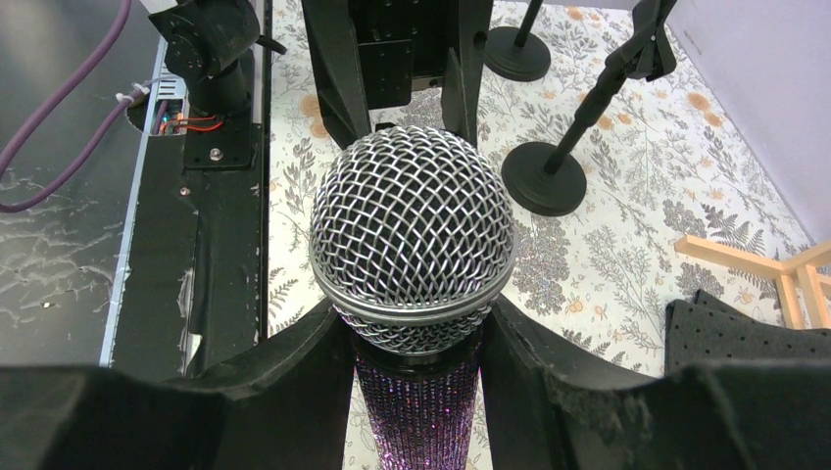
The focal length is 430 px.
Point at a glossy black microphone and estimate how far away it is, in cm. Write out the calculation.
Location: (411, 240)
Endpoints: (330, 298), (494, 298)
Apparent span = 494 - 330 = 164 px
True span: about 3.7 cm
Distance from the camera = focal length * true span / apparent span = 430 * 3.7 / 164 = 9.7 cm
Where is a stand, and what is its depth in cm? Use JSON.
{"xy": [517, 56], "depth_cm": 64.0}
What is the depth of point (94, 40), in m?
0.536
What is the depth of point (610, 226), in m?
0.526
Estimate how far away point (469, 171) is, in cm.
9.5
